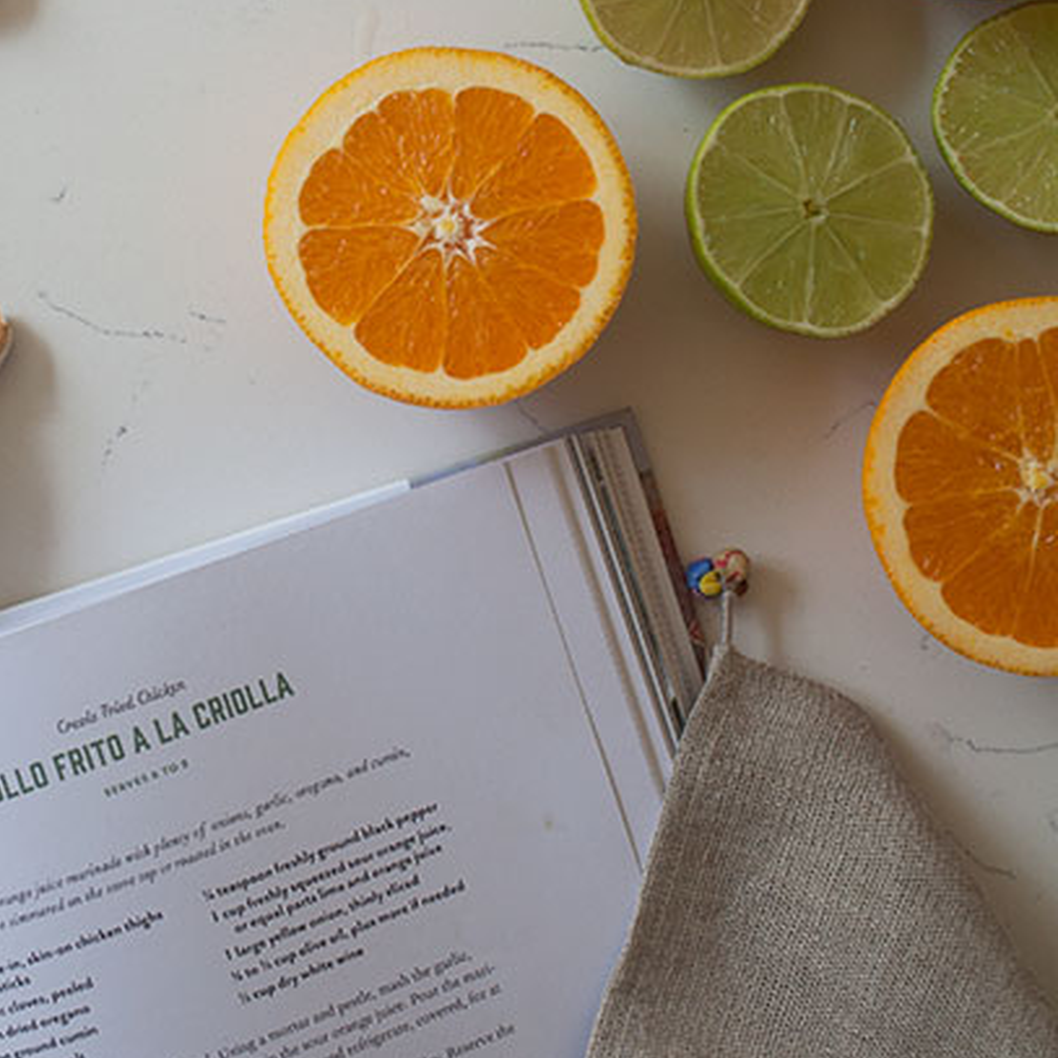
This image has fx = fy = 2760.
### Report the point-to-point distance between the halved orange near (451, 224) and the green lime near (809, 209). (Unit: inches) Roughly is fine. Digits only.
3

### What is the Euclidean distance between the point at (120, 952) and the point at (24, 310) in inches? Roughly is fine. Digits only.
5

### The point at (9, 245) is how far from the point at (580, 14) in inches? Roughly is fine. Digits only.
5

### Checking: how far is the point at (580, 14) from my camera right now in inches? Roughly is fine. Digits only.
24

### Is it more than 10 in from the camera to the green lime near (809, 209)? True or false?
True.

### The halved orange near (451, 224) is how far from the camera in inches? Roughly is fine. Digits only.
22

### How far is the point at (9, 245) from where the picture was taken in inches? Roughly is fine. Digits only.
23

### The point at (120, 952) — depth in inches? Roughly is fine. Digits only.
23

